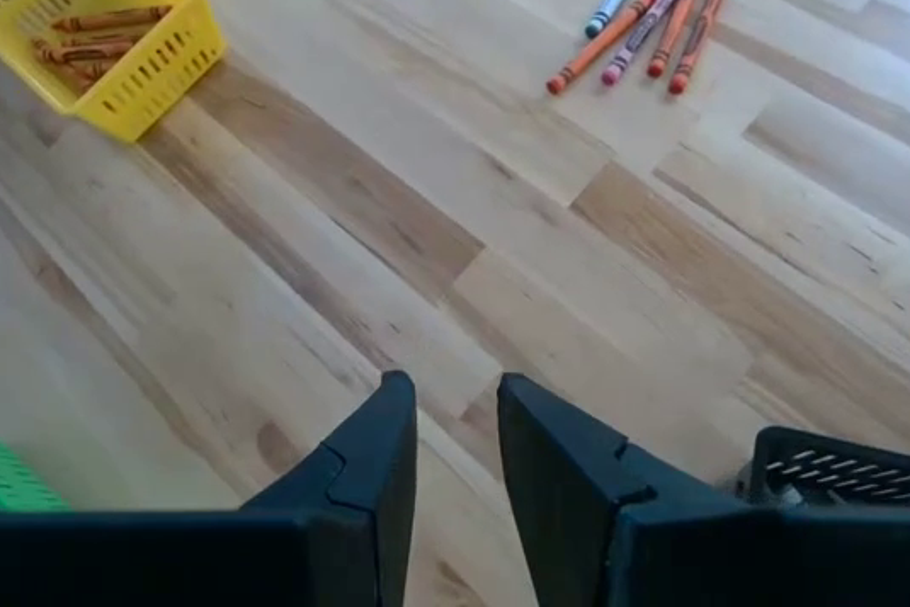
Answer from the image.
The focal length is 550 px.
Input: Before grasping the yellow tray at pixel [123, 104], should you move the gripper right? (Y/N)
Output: N
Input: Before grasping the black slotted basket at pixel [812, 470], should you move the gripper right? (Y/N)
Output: Y
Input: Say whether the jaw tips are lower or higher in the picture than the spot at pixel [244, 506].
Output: higher
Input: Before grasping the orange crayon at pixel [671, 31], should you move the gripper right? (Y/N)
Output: Y
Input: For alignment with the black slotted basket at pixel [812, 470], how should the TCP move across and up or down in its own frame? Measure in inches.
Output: right: 5.9 in, down: 3.4 in
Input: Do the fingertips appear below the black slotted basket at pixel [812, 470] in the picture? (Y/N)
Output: N
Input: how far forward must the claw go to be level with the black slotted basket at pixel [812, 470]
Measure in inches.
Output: 3.4 in
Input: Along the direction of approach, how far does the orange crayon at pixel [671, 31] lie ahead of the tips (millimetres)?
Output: 253 mm
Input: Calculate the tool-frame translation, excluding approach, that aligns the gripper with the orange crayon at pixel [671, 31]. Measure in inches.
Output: right: 5.4 in, up: 3.6 in
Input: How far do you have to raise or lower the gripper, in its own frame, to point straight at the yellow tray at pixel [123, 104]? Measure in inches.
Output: up: 2.0 in
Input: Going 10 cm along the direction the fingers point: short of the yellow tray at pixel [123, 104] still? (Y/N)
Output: Y
